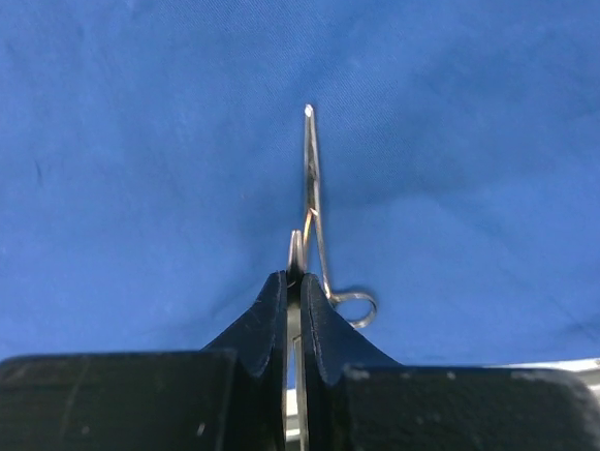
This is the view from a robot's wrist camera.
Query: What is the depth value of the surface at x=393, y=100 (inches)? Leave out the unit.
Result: 6.3
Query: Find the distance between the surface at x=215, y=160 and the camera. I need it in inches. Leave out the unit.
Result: 6.6
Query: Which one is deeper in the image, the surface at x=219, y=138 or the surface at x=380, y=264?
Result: surface at x=380, y=264
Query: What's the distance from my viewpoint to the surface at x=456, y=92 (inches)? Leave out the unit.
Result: 6.2
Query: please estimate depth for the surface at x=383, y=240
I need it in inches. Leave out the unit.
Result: 7.6
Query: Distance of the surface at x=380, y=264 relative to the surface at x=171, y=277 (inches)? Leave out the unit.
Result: 4.0
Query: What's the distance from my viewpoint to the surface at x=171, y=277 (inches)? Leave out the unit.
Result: 7.8
